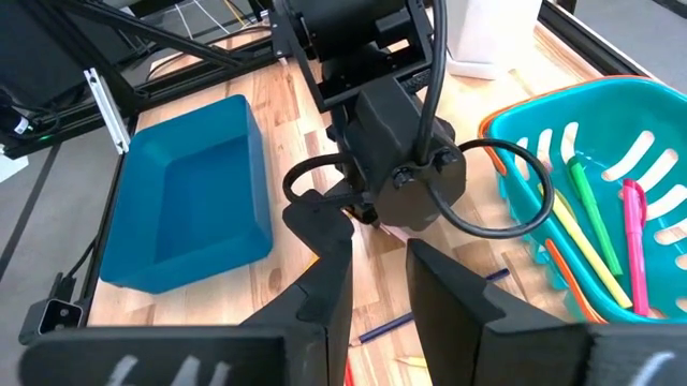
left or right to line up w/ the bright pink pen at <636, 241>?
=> right
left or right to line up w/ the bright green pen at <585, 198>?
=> right
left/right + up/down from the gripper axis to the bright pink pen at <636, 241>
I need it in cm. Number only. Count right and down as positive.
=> 25.6, 10.0
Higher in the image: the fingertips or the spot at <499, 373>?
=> the fingertips
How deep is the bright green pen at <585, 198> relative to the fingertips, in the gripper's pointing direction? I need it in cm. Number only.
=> 23.9
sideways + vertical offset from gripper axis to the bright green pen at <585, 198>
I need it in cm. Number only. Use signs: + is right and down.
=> 23.4, 7.6
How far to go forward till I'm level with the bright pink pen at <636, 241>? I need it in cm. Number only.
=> 19.0
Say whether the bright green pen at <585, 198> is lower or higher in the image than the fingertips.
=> higher
